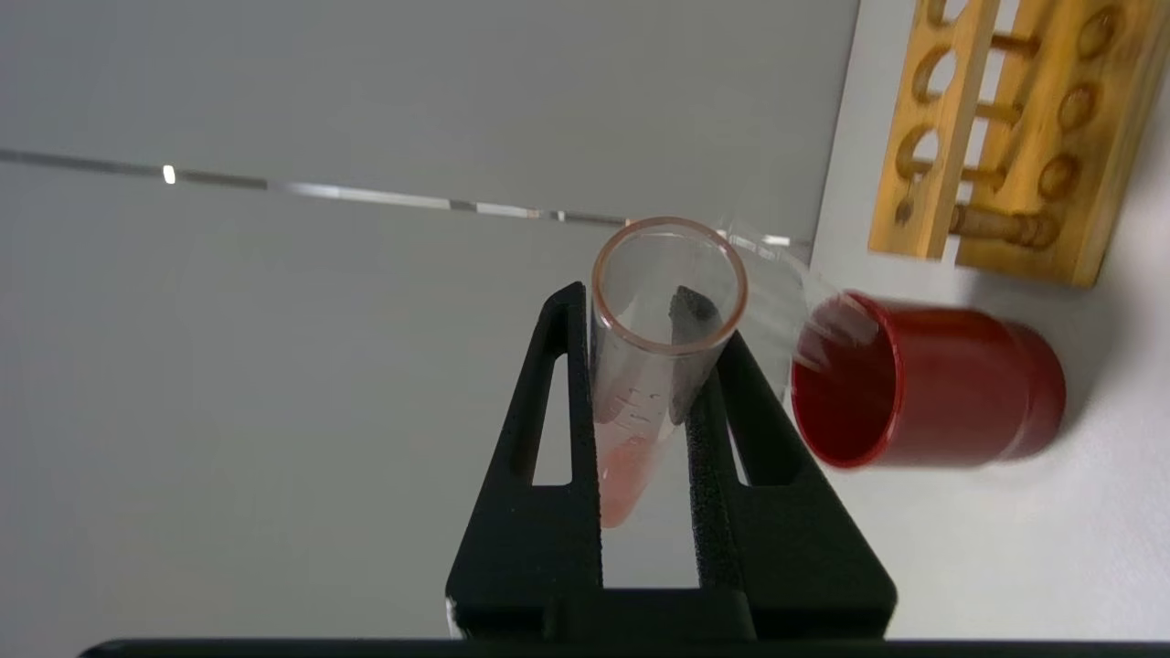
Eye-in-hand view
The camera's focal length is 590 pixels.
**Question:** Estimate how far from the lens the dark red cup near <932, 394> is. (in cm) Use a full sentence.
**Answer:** The dark red cup near <932, 394> is at a depth of 24.1 centimetres.

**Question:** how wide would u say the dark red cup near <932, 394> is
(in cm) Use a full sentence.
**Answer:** The physical width of the dark red cup near <932, 394> comes out to 7.0 centimetres.

